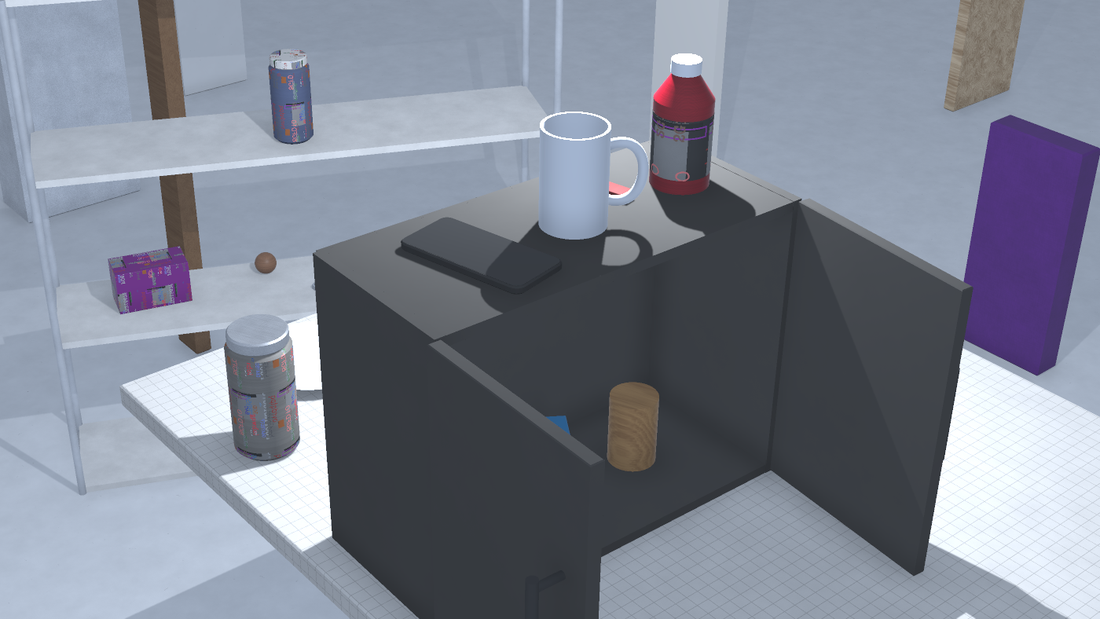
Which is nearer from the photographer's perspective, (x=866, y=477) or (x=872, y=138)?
(x=866, y=477)

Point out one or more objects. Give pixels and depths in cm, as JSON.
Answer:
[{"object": "jar", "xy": [262, 387], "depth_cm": 163.6}, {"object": "bottle", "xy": [682, 130], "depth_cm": 149.6}]

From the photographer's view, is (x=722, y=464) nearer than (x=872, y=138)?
Yes

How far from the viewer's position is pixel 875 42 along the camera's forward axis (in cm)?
487.1

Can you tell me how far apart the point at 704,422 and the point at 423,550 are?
0.442 m

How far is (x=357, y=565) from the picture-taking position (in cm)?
154.2

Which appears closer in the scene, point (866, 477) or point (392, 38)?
point (866, 477)

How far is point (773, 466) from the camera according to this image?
5.512ft

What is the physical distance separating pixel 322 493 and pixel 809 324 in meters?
0.538

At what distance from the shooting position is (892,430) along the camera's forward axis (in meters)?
1.502

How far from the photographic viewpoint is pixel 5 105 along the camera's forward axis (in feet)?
11.719

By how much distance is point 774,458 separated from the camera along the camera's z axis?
5.494 ft

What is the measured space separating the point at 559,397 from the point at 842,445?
32.2 cm

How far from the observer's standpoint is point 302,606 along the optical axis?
2.551 metres

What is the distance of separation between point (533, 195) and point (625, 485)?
0.334m

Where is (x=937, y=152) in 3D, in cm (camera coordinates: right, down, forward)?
(103.5, -41.8, 415.5)

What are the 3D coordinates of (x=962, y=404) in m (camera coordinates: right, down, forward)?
(0.479, 0.111, 1.808)

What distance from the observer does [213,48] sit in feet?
14.436
